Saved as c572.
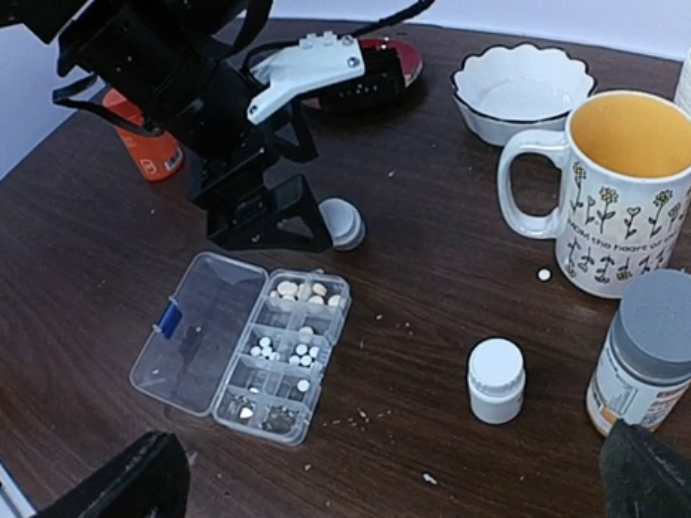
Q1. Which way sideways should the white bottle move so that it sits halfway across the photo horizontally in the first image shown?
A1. Left

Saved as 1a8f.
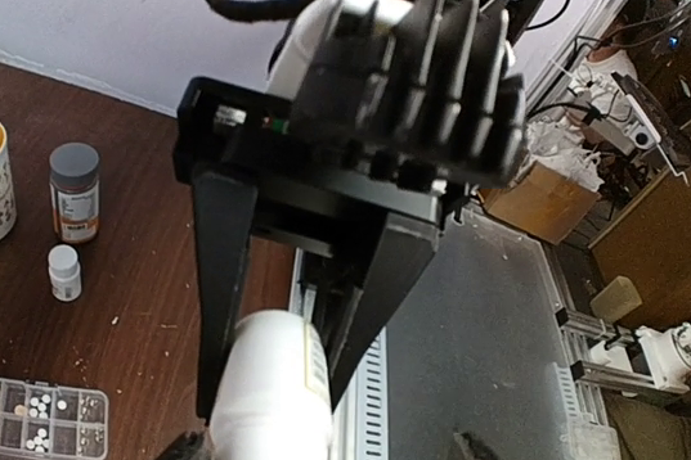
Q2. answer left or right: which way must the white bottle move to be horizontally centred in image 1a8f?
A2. Right

